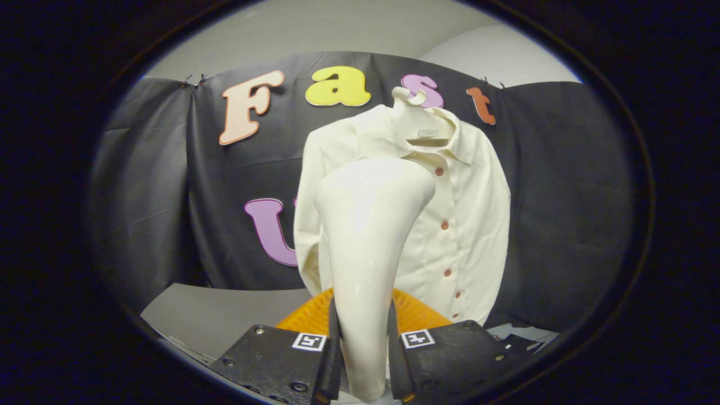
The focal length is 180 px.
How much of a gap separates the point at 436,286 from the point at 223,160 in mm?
712

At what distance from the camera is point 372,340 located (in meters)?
0.087

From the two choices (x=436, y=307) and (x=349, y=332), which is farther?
(x=436, y=307)

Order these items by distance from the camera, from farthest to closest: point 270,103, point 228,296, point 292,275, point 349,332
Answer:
point 292,275, point 270,103, point 228,296, point 349,332

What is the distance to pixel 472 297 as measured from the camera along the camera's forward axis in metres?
0.300

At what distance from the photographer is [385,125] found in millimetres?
254

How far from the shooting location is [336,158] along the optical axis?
255 mm

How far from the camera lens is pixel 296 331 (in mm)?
71

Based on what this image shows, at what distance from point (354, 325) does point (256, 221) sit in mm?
585

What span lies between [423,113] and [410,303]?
0.346 m

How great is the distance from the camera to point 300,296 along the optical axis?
36.6cm

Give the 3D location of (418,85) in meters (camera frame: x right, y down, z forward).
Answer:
(0.240, -0.622, 0.602)

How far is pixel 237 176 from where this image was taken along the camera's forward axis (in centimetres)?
49.7

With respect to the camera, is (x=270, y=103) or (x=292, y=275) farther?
(x=292, y=275)

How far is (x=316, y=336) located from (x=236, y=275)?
0.710 m

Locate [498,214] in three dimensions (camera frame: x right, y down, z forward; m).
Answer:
(0.287, 0.010, 0.320)

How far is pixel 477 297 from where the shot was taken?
303 millimetres
